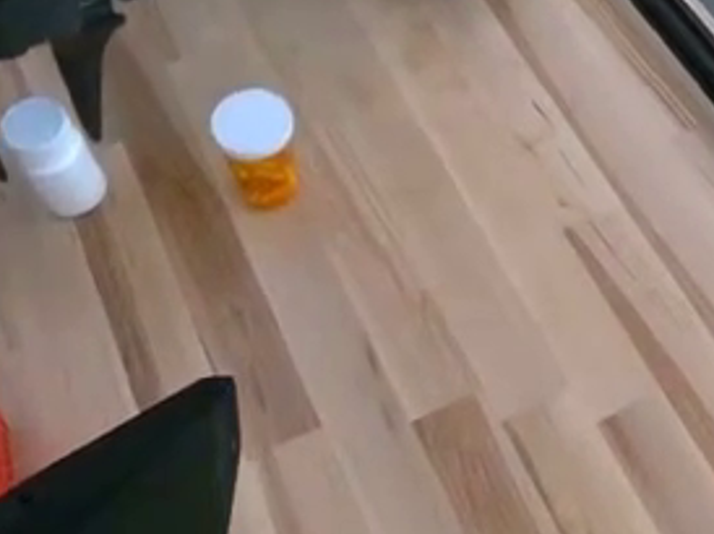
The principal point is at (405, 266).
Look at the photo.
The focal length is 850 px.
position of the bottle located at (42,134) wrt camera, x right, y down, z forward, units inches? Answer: (-8.0, -2.8, 18.1)
